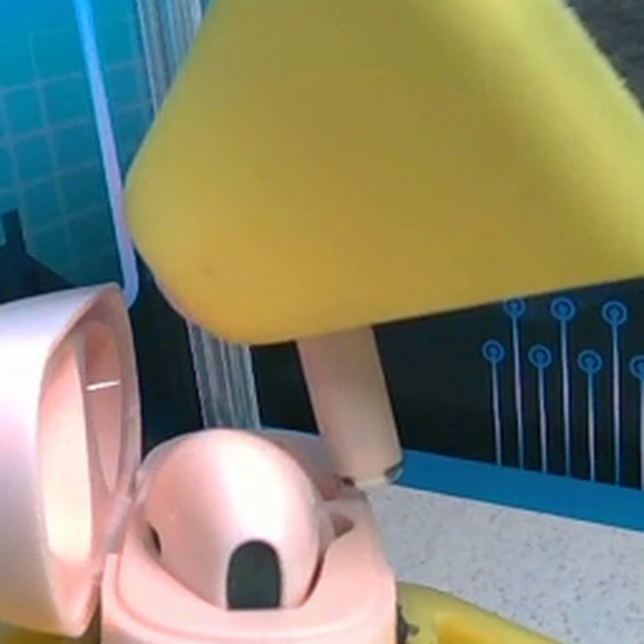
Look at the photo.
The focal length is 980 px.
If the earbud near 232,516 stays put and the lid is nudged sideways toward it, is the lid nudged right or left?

Right

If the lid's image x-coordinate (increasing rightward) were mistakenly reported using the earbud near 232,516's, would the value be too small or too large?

Too large

